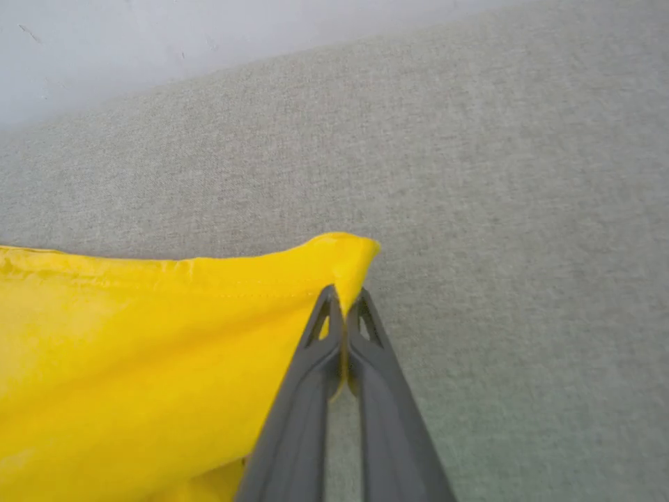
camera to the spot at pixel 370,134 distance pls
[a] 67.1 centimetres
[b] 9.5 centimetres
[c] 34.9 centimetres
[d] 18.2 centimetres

d

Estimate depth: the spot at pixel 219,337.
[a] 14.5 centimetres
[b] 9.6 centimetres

a

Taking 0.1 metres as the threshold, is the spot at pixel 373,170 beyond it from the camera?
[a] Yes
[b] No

a

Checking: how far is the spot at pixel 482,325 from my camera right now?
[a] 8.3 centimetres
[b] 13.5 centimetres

b

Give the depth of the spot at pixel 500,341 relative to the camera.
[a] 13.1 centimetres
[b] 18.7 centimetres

a

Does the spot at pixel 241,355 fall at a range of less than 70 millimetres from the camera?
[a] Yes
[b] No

b

